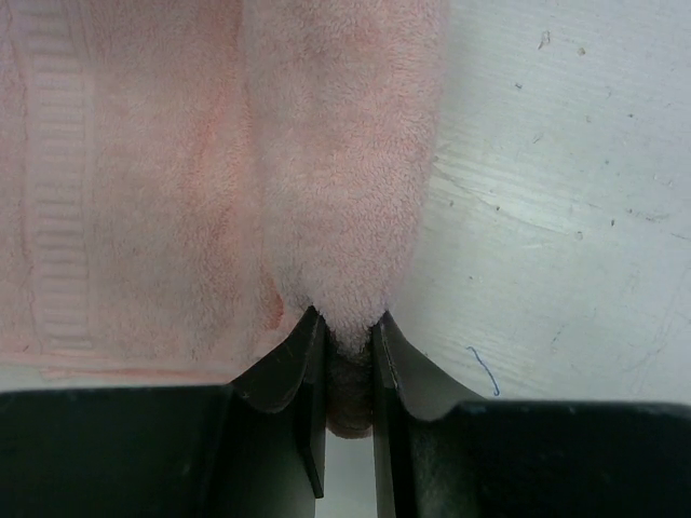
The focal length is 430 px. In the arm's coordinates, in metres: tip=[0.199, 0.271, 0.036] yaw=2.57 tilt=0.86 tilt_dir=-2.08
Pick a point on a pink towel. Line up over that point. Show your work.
Pink towel: pixel (214, 161)
Where the gripper would land: (350, 316)
Gap right in the picture: about -0.053 m
Gap up in the picture: about 0.057 m
Picture right, in the arm's axes = (cos(yaw), sin(yaw)) = (cos(2.57), sin(2.57)) = (-0.841, 0.541)
Picture up, in the arm's axes = (-sin(yaw), cos(yaw)) = (-0.541, -0.841)
Move = gap right * picture right + gap up * picture up = -0.053 * (-0.841, 0.541) + 0.057 * (-0.541, -0.841) = (0.014, -0.077) m
Target = tip + move = (0.199, 0.271) + (0.014, -0.077) = (0.213, 0.194) m
Length of the move = sqrt(0.014^2 + (-0.077)^2) = 0.078 m
Lined up before the move (within 0.02 m)? 0.078 >= 0.02, so no
